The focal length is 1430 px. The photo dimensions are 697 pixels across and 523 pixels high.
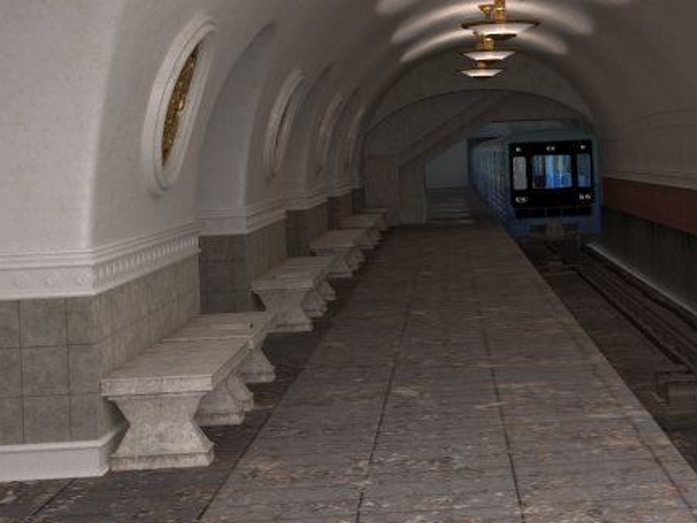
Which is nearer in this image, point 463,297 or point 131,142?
point 131,142

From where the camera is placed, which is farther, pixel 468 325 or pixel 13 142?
pixel 468 325

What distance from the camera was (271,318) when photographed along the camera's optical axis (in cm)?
1082

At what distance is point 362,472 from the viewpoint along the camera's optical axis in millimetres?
7733

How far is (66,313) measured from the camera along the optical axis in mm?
8067

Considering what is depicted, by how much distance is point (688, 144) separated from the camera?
20651 mm

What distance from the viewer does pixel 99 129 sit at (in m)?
7.96

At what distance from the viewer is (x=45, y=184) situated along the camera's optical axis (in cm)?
802

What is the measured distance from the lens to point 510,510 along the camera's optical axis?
6693 millimetres

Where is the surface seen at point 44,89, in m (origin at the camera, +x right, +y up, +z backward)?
(-1.61, 0.92, -7.85)

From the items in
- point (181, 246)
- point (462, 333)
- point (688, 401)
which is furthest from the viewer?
point (688, 401)

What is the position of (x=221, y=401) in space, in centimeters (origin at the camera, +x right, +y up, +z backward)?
(-79, -88, -942)

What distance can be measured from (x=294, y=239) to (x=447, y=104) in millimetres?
13804

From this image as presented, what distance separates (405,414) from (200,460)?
65.3 inches

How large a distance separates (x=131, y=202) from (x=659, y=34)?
11.1 meters

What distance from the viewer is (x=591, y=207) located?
105 feet

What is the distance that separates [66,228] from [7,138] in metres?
0.58

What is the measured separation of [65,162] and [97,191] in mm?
254

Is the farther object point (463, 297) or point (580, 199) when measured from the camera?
point (580, 199)

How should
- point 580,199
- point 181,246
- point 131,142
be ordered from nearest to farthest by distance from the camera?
point 131,142
point 181,246
point 580,199

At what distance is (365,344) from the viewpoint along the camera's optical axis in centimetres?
1288

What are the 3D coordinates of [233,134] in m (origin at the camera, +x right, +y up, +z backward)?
(-1.10, 1.22, -13.90)

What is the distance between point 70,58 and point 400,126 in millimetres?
25723
